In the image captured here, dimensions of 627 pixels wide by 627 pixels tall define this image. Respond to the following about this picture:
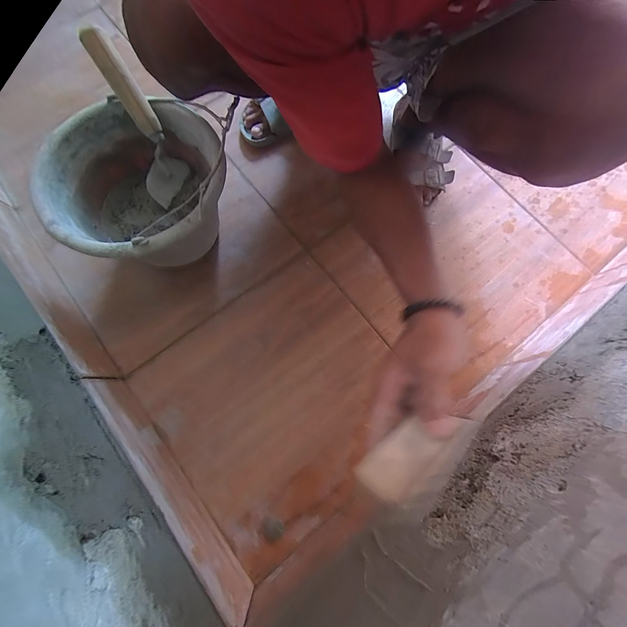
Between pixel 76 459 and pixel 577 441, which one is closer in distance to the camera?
pixel 577 441

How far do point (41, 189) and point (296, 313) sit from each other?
388 mm

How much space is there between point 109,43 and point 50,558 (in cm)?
56.1

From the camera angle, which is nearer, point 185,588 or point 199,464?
point 185,588

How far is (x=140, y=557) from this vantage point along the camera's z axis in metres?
0.288

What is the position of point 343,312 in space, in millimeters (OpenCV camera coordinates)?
(54, -1, 516)

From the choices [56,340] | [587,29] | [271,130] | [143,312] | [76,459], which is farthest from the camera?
[271,130]

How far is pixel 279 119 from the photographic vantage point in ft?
1.878

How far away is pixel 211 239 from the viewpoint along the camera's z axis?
523 millimetres

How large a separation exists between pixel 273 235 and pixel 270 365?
244mm

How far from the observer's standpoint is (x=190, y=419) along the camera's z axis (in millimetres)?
457

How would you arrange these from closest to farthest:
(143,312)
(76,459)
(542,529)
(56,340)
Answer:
1. (542,529)
2. (76,459)
3. (56,340)
4. (143,312)

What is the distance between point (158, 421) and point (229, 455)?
122 millimetres

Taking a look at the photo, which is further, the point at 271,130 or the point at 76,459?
the point at 271,130

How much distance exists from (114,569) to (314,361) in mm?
330

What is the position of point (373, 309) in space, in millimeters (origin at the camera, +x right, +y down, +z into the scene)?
(108, -6, 515)

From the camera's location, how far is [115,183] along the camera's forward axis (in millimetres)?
458

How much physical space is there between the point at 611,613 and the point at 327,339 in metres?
0.394

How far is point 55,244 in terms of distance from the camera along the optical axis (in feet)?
1.673

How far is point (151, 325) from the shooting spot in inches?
19.16

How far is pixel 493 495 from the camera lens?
10.21 inches

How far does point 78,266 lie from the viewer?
1.615 ft

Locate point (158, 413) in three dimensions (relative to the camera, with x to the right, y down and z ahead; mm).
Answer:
(-242, 156, 449)
